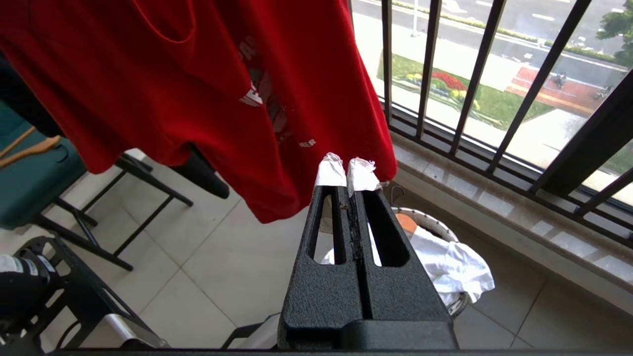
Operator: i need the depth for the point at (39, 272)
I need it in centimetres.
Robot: 43.2 centimetres
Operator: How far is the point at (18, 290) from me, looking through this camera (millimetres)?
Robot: 408 millimetres
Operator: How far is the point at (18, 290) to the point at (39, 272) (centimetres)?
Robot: 2.9 centimetres
